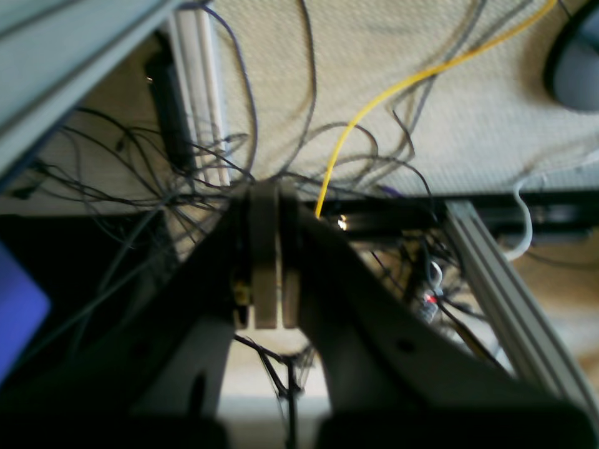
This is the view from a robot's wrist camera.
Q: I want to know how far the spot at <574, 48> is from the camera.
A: 46.4 centimeters.
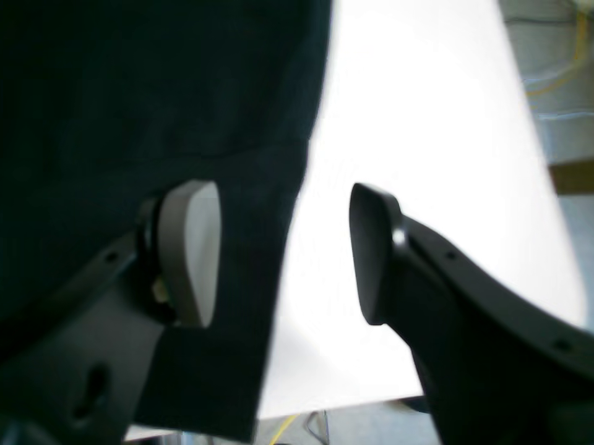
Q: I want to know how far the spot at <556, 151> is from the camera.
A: 112.6 centimeters.
